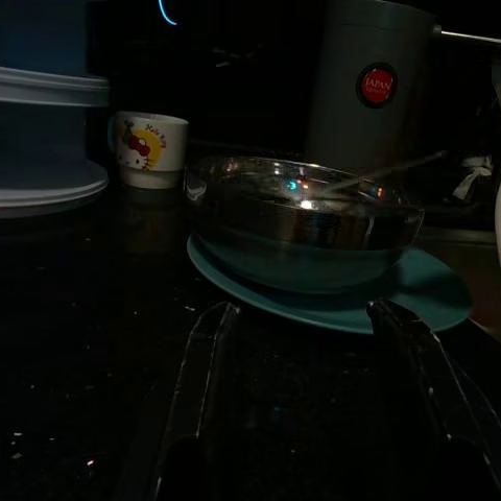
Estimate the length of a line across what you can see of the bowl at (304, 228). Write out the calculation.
Actual size ≈ 14.5 cm
Edges: (189, 205), (404, 248)
Apparent size = sqrt((404 - 189)^2 + (248 - 205)^2) = 219 px
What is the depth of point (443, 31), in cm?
49.6
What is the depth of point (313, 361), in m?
0.24
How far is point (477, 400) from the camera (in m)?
0.07
